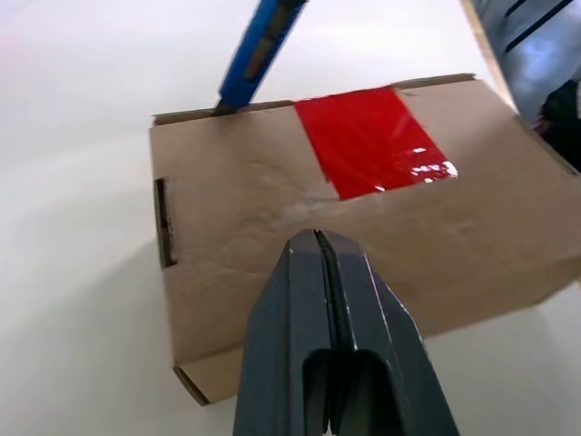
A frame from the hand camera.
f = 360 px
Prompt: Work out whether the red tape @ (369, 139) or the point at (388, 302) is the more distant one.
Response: The red tape @ (369, 139)

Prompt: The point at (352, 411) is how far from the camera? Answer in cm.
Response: About 6.2 centimeters

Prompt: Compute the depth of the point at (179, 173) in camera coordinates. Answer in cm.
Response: About 11.9 centimeters

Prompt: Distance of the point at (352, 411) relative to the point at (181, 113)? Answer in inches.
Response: About 4.7 inches

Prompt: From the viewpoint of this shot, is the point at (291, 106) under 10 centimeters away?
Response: No

